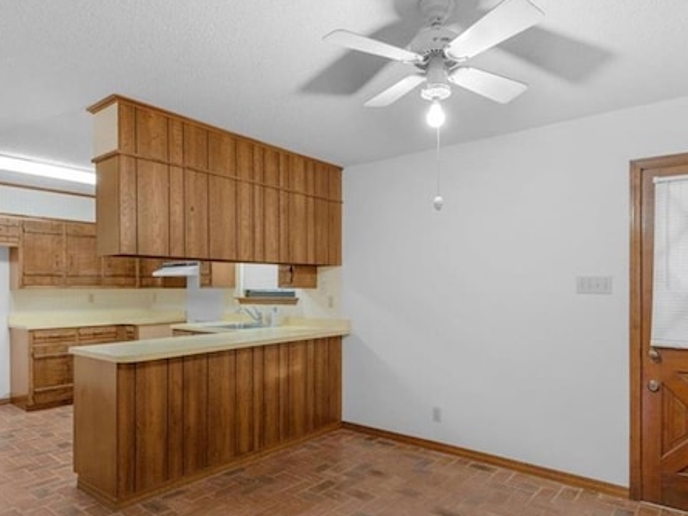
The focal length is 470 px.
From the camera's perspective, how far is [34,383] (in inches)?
211

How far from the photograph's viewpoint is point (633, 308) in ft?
9.64

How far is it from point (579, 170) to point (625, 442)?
1.86 meters

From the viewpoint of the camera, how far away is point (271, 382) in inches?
156

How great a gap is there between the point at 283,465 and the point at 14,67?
3047 millimetres

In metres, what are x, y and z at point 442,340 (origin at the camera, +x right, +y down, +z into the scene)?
(0.83, 0.70, 3.86)

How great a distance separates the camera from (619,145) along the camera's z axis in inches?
121

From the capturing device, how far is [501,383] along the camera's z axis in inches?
138

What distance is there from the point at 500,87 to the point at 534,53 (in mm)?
344

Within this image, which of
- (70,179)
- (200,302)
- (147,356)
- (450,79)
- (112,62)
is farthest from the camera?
(200,302)

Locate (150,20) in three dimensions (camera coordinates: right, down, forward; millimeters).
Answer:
(-828, -1020, 2164)

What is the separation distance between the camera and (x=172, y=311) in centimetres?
708

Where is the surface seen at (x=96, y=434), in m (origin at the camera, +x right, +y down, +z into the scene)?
(-1.62, 1.17, 3.14)

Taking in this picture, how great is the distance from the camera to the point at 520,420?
3.38 m

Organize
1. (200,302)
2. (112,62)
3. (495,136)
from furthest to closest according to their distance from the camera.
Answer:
1. (200,302)
2. (495,136)
3. (112,62)

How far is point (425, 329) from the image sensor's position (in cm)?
399

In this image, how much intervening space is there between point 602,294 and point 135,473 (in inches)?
129

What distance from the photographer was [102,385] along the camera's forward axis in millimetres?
3113

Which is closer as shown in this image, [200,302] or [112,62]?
[112,62]

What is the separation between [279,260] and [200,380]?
1.21m

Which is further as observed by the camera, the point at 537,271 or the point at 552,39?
the point at 537,271

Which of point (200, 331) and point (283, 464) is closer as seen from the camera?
point (283, 464)

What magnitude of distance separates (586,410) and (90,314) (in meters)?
6.01
